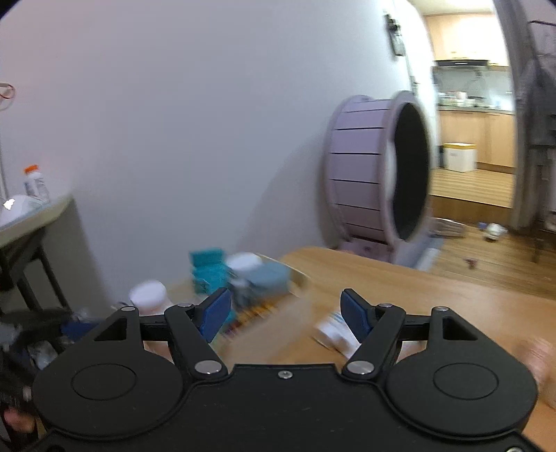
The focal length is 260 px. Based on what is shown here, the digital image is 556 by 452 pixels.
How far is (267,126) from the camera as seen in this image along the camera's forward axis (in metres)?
0.994

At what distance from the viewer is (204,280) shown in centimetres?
29.6

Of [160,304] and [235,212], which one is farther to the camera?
[235,212]

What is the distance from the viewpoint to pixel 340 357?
10.01 inches

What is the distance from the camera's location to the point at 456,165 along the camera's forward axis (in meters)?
2.466

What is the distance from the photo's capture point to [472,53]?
2.061 m

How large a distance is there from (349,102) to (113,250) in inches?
46.12

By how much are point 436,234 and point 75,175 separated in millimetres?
1881

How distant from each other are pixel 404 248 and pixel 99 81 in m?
1.417

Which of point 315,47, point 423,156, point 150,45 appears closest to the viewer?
point 150,45

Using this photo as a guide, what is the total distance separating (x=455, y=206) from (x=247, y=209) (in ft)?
5.305

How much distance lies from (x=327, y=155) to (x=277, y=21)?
0.682 metres

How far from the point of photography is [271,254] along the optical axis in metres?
1.150

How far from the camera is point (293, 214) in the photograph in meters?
1.195

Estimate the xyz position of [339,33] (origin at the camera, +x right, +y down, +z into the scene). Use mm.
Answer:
(319, -1152, 1171)

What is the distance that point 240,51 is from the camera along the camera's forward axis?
0.823 m

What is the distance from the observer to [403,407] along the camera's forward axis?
4.0 cm

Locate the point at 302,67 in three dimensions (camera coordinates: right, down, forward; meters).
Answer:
(0.083, -0.768, 1.046)

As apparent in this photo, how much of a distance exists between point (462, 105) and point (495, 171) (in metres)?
0.938

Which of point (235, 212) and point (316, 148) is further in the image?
point (316, 148)

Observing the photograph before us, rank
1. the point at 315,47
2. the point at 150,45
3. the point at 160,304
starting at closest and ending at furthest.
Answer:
1. the point at 160,304
2. the point at 150,45
3. the point at 315,47

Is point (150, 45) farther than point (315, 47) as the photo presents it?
No

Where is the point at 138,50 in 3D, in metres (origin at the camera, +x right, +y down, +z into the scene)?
(-0.466, -0.575, 0.575)
